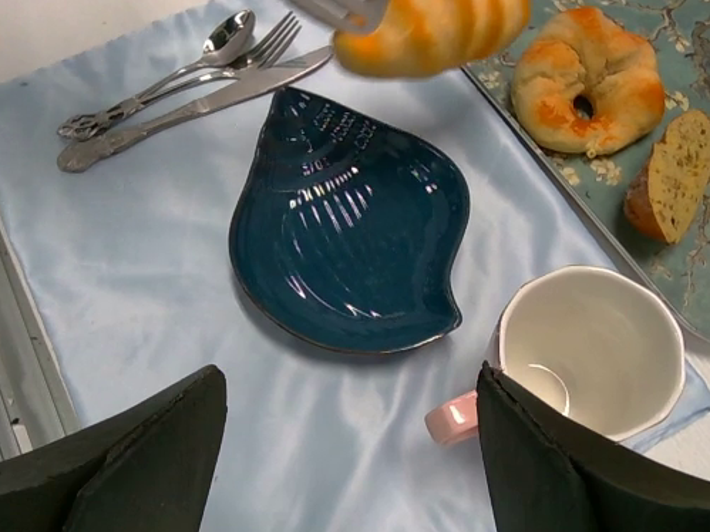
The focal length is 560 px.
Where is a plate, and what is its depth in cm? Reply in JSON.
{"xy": [346, 226], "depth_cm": 37.1}
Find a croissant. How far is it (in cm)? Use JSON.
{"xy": [434, 26], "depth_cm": 31.1}
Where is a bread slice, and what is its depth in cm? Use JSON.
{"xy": [669, 175], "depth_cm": 35.5}
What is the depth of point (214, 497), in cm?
32.8
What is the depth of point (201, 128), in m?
0.42
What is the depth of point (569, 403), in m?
0.33
